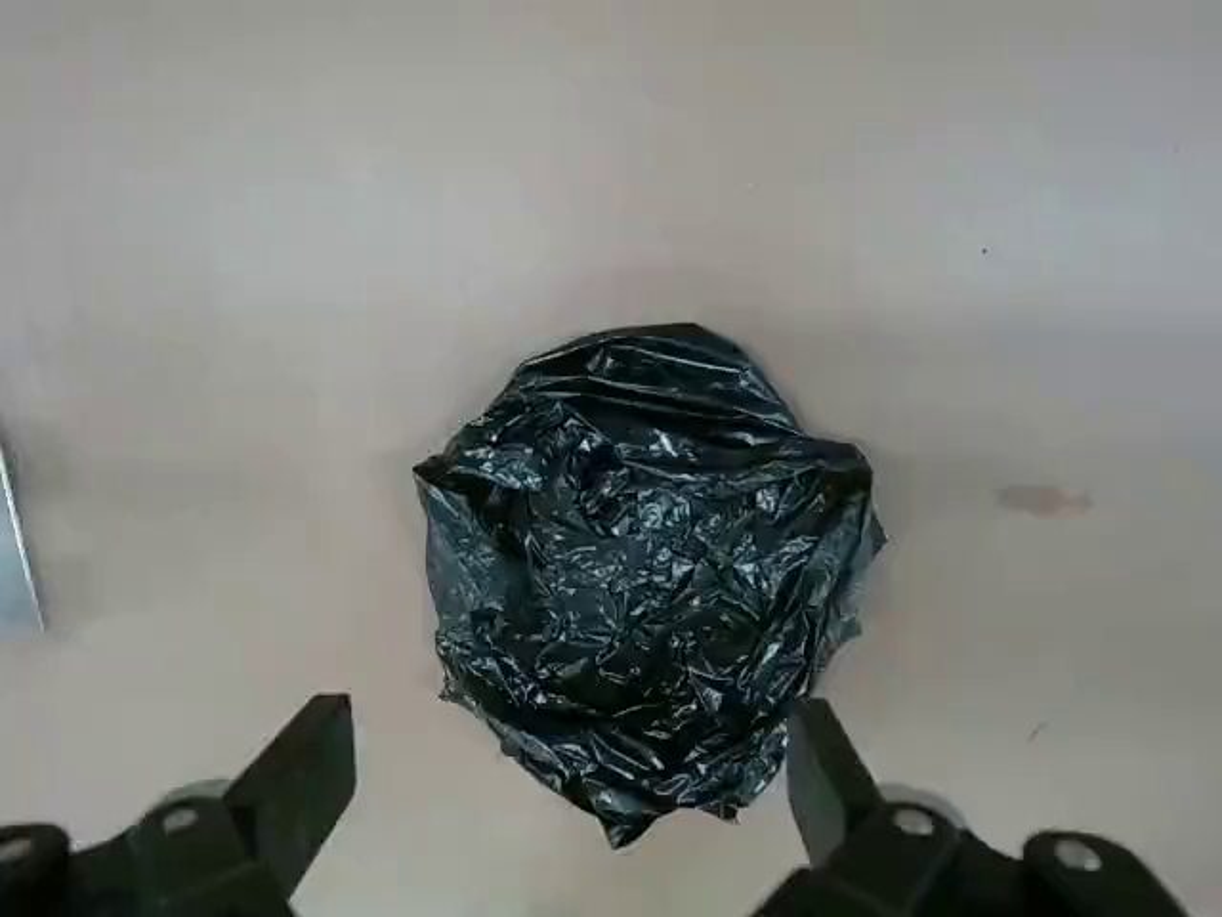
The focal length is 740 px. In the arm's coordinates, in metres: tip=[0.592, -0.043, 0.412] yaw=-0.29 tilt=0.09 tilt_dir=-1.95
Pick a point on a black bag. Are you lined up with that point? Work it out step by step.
Black bag: pixel (648, 570)
Where the gripper would land: (615, 427)
Gap right in the picture ≈ 0.023 m
Gap up in the picture ≈ -0.117 m
Picture right, in the arm's axes = (cos(yaw), sin(yaw)) = (cos(-0.29), sin(-0.29)) = (0.958, -0.286)
Picture up, in the arm's axes = (-sin(yaw), cos(yaw)) = (0.286, 0.958)
Move = gap right × picture right + gap up × picture up = 0.023 × (0.958, -0.286) + (-0.117) × (0.286, 0.958) = (-0.011, -0.119) m
Target = tip + move = (0.592, -0.043) + (-0.011, -0.119) = (0.581, -0.162) m
Length of the move = √((-0.011)² + (-0.119)²) = 0.120 m
Lined up (within 0.02 m)? 0.120 ≥ 0.02, so no
